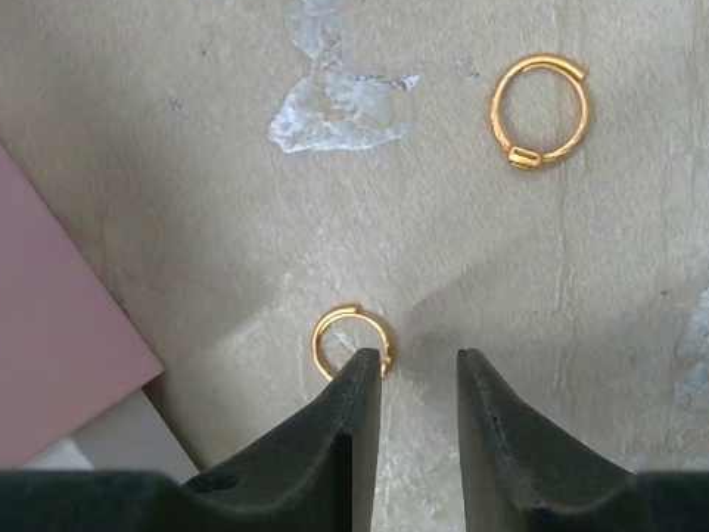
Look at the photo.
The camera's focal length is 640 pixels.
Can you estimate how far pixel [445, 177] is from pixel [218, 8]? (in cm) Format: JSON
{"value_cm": 6.5}
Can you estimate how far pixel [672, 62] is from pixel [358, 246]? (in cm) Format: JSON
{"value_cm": 8.1}
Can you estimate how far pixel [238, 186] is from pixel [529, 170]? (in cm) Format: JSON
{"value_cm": 7.1}
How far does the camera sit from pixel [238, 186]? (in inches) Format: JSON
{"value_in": 6.4}
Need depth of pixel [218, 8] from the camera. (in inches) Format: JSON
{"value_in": 6.1}
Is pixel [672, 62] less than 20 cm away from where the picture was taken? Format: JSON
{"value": true}
